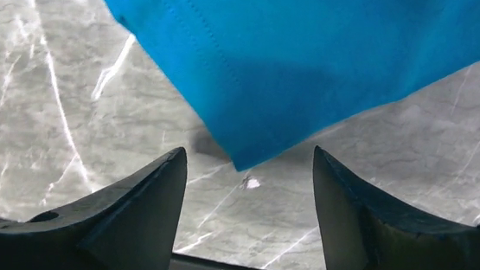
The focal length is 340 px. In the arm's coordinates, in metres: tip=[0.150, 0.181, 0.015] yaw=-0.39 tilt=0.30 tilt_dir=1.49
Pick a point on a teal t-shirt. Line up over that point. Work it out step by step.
Teal t-shirt: at (305, 13)
Spot straight below the gripper: (249, 152)
Error right in the picture ~ 0.021 m
Error up in the picture ~ 0.063 m
Picture right, in the arm's axes = (cos(yaw), sin(yaw)) = (cos(-0.39), sin(-0.39)) = (0.925, -0.380)
Picture up, in the arm's axes = (-sin(yaw), cos(yaw)) = (0.380, 0.925)
Move = error right * picture right + error up * picture up = 0.021 * (0.925, -0.380) + 0.063 * (0.380, 0.925) = (0.043, 0.050) m
Goal = tip + move = (0.150, 0.181) + (0.043, 0.050) = (0.193, 0.231) m
Length of the move = sqrt(0.043**2 + 0.050**2) = 0.066 m
Already lined up (within 0.02 m)? 0.066 >= 0.02, so no
